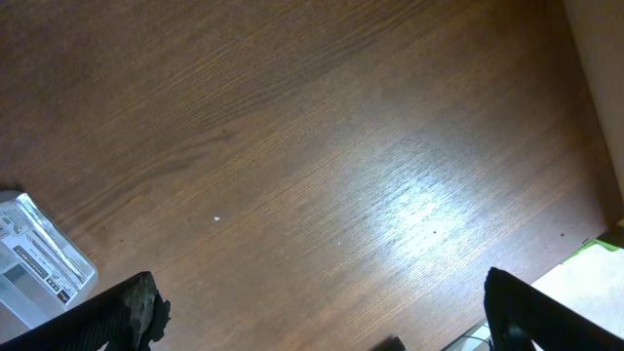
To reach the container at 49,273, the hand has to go left.
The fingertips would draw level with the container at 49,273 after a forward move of 4.5 in.
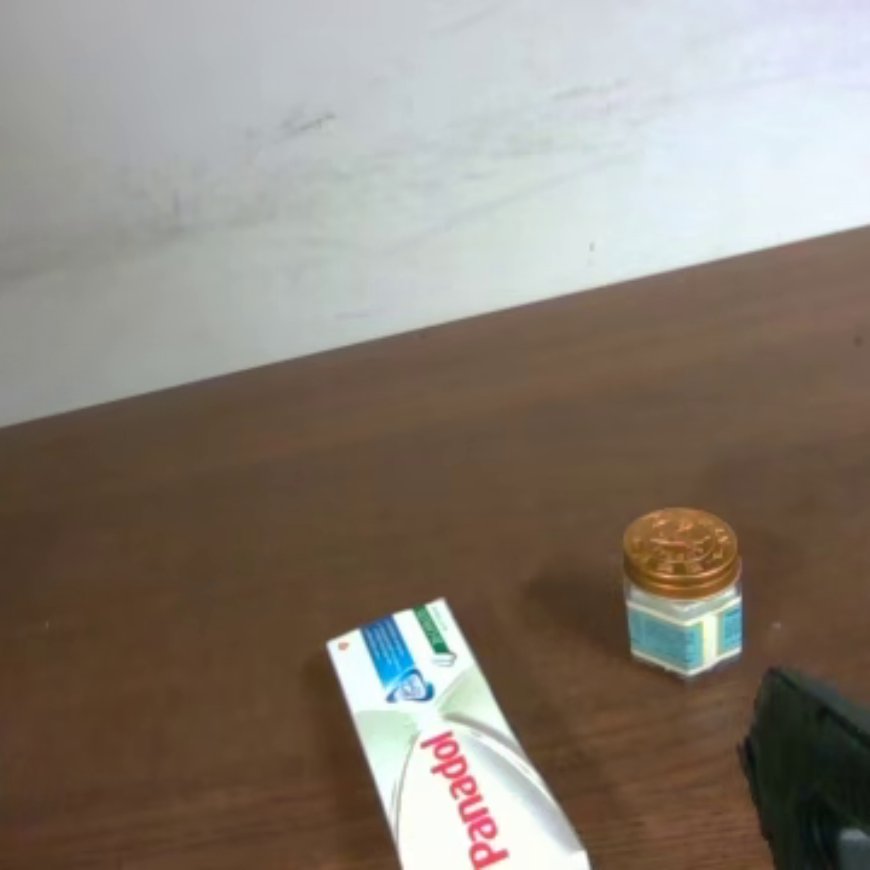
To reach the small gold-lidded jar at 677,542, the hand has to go right.
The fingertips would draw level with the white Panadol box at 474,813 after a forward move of 3.5 in.
